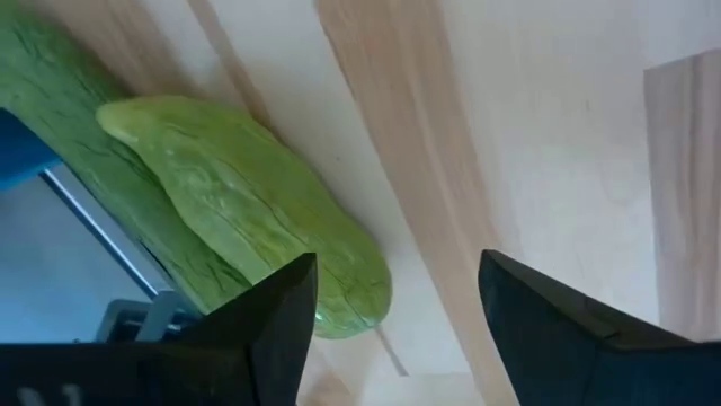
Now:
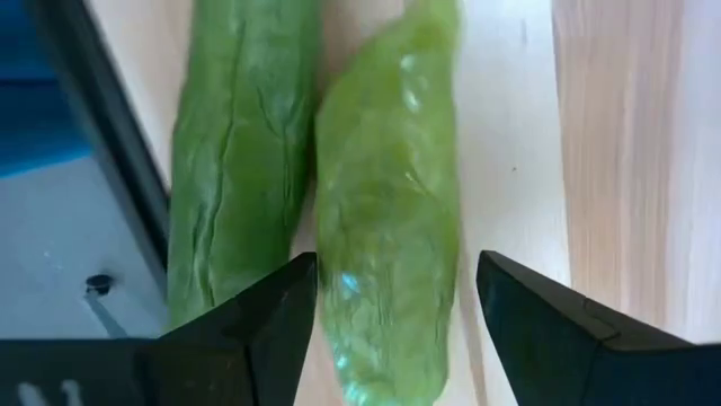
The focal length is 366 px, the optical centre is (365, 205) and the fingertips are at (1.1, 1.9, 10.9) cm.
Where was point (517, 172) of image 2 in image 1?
[341, 161]
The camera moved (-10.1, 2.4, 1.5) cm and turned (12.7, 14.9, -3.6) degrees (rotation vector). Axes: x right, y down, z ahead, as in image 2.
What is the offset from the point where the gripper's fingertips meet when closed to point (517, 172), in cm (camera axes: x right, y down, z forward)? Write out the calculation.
Match in image 1: (341, 161)
Lens distortion: small
Corrected for the turn = (341, 161) rotated by (-12.7, -14.9, 3.6) degrees = (242, 238)
Parallax in x = 242 − 517 = -275 px
Pixels from centre = 242 − 365 = -123 px
Depth = (focal length × move right − pixels from centre × move ahead) / parallax = (366 × (-10.1) − (-123) × 1.5) / (-275) = (-3696.6 − (-184.5)) / (-275) = -3512.1 / (-275) = 12.8 cm
Right of the camera = (x − centre x) × depth / focal length = (517 − 365) × 12.8 / 366 = 5.3 cm
Down from the camera = (y − centre y) × depth / focal length = (172 − 205) × 12.8 / 366 = -1.2 cm
From the fingertips = (right, down, depth) − fingertips = (5.3, -1.2, 12.8) − (1.1, 1.9, 10.9) = (4.2, -3.1, 1.9) cm
Between the fingers? no
